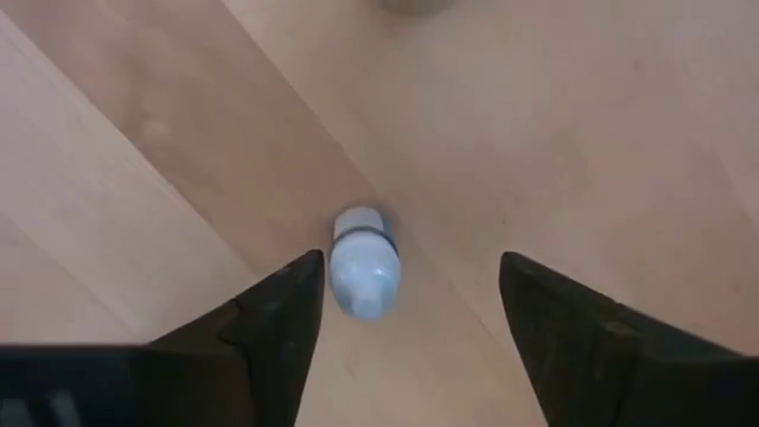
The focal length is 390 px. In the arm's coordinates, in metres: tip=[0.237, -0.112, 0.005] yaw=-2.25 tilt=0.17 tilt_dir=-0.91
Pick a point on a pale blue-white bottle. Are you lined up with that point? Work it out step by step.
Pale blue-white bottle: pixel (361, 263)
Going straight down, the gripper lands at: (408, 257)
Gap right in the image: about -0.015 m
Gap up in the image: about 0.011 m
Image right, in the arm's axes = (cos(yaw), sin(yaw)) = (cos(-2.25), sin(-2.25)) = (-0.628, -0.778)
Image up, in the arm's axes = (-sin(yaw), cos(yaw)) = (0.778, -0.628)
Move = gap right * image right + gap up * image up = -0.015 * (-0.628, -0.778) + 0.011 * (0.778, -0.628) = (0.018, 0.005) m
New position = tip + move = (0.237, -0.112) + (0.018, 0.005) = (0.255, -0.107) m
Distance to move = sqrt(0.018^2 + 0.005^2) = 0.019 m
Lined up (within 0.02 m)? 0.019 < 0.02, so yes
